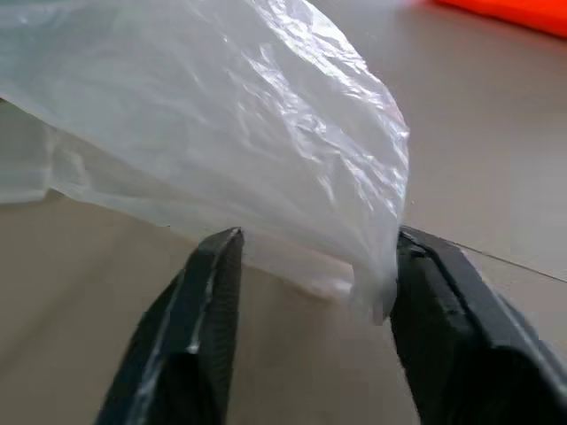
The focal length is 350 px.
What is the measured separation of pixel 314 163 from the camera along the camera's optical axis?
94 mm

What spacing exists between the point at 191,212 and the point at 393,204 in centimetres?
6.0

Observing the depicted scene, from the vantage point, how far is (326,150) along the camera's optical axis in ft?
0.32

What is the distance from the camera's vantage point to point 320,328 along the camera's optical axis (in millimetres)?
94

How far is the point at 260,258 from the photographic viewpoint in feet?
0.34

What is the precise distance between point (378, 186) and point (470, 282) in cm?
3.7

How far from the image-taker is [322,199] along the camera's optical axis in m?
0.09

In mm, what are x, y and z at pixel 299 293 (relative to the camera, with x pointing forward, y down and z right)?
(103, 24, 6)

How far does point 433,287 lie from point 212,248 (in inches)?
1.85

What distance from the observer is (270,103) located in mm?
105

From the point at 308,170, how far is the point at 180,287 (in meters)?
0.05

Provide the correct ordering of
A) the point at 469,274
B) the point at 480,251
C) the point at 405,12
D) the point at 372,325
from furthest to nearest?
the point at 405,12
the point at 480,251
the point at 372,325
the point at 469,274

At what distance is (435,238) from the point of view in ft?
0.26

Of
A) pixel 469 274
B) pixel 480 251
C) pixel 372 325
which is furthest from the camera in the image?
pixel 480 251

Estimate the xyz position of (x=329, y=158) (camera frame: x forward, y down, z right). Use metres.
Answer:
(0.095, -0.015, 0.014)

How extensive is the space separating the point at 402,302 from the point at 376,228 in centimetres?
2.0

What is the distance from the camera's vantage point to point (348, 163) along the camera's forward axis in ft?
0.31

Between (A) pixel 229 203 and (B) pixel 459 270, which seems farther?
(A) pixel 229 203

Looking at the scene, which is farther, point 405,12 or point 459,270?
point 405,12

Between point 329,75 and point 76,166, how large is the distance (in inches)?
3.73

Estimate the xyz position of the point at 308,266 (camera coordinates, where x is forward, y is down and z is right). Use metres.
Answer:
(0.102, 0.016, 0.009)

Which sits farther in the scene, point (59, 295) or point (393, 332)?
point (59, 295)

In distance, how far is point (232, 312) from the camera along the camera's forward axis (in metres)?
0.08
